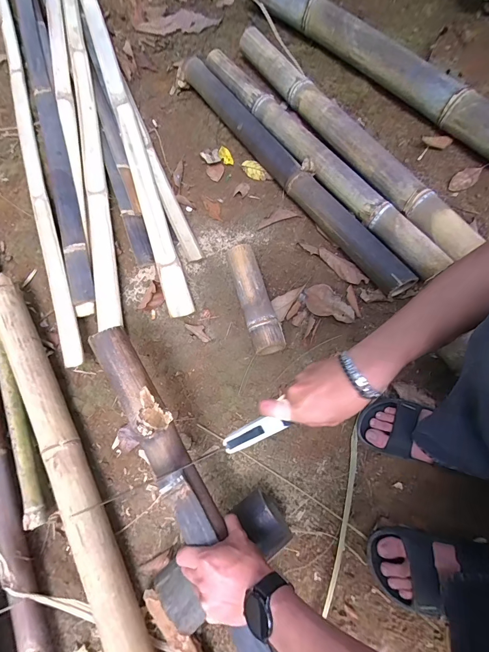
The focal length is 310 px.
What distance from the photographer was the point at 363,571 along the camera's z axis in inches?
20.94

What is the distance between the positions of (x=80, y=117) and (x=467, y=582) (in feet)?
4.224

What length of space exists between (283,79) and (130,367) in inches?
35.02

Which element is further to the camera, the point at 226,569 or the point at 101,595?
the point at 101,595

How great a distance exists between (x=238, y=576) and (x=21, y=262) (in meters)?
0.814

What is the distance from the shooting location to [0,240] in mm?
793

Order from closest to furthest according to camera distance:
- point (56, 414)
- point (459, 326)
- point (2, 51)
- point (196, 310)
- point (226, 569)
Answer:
point (459, 326) < point (226, 569) < point (56, 414) < point (196, 310) < point (2, 51)

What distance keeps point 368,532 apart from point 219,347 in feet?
1.432

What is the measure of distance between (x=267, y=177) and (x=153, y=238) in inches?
13.62

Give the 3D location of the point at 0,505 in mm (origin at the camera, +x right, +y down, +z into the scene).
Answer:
(-442, 325, 572)

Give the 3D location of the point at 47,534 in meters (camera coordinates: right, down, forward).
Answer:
(-0.380, 0.402, 0.607)

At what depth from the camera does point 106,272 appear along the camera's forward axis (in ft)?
2.366

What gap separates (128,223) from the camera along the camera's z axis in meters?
0.791

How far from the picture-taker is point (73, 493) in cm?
55.1

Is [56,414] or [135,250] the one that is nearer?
[56,414]

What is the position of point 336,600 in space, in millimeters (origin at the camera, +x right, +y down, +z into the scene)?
(155, 463, 530)

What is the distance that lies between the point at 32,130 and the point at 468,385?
1181mm

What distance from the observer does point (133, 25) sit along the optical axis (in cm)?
112.2

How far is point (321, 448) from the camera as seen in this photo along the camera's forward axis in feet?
2.019

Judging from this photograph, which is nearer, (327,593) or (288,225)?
(327,593)

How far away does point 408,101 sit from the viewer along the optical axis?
2.664 ft

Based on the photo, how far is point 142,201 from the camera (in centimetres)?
80.1

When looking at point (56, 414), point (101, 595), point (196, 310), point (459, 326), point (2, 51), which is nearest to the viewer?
point (459, 326)
